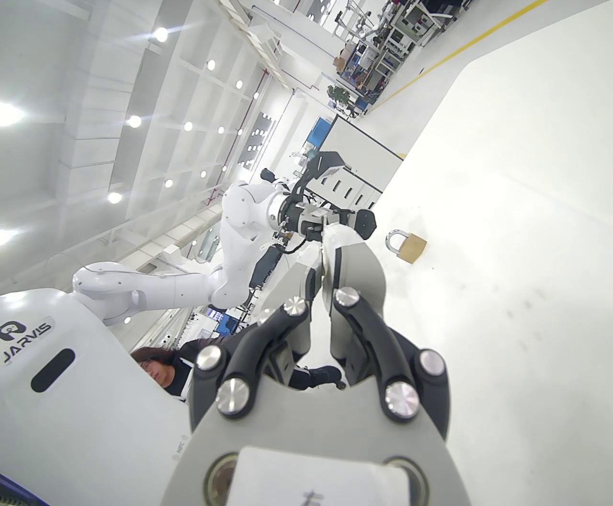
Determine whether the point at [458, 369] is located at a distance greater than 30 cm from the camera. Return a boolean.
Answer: false
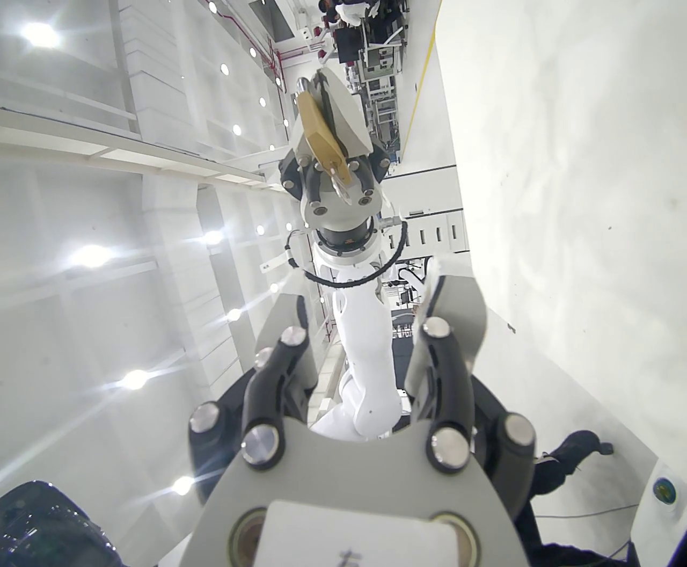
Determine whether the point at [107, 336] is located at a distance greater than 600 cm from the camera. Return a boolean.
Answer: false
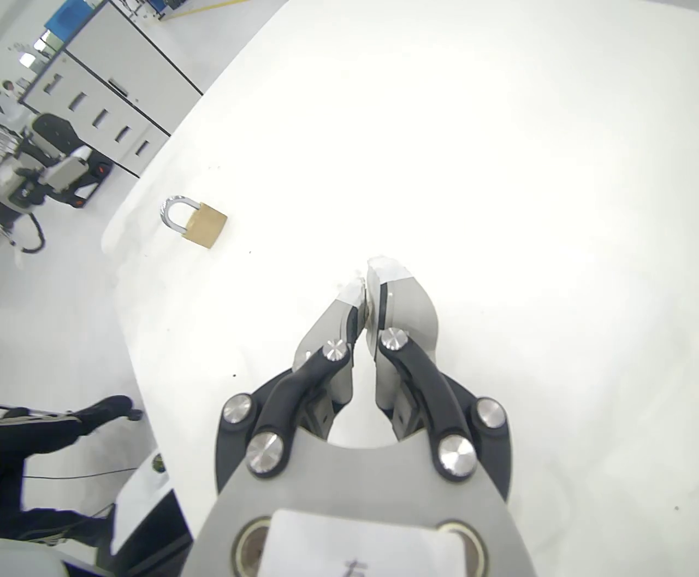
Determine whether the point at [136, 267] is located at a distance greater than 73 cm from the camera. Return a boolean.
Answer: false
